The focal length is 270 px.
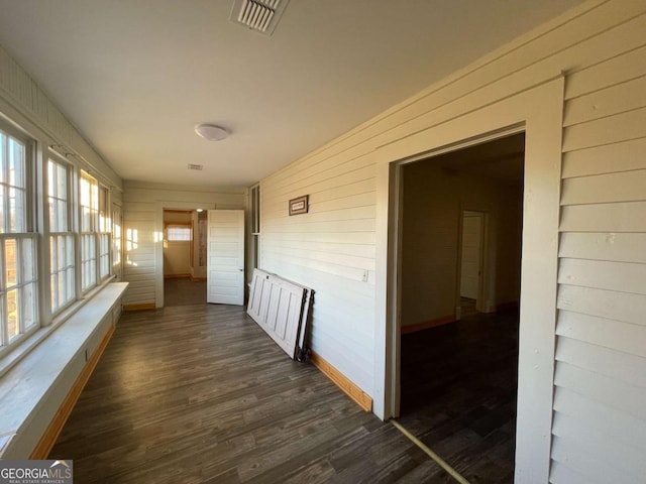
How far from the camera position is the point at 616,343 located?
3.49 ft

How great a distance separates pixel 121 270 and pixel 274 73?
5.12 m

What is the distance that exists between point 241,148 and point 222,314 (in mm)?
3267

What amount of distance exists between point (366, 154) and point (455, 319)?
3788 millimetres

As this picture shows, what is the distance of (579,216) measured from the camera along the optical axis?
1.14 m

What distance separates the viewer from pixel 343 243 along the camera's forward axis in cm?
271

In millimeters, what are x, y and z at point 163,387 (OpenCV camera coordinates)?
(-1587, 1447, 2629)

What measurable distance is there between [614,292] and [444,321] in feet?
12.7

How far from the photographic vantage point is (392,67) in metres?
1.59

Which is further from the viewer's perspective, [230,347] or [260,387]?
[230,347]

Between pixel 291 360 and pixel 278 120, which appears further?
pixel 291 360

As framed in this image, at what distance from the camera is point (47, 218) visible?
200cm

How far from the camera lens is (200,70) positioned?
163 cm

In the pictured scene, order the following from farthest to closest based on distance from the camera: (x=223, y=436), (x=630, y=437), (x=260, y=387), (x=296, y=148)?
(x=296, y=148) > (x=260, y=387) > (x=223, y=436) > (x=630, y=437)

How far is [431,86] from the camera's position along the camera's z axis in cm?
177

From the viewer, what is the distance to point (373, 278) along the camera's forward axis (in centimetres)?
229

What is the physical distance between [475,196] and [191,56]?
4.92 metres

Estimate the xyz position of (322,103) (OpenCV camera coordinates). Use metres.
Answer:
(0.00, -1.07, 2.04)

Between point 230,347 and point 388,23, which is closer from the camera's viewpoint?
point 388,23

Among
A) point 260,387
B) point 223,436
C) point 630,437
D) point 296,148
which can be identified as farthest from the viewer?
point 296,148

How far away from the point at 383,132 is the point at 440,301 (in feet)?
11.2

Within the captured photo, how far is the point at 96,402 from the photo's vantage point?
7.79ft

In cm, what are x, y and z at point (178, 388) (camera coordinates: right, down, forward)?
(-143, 145, 261)
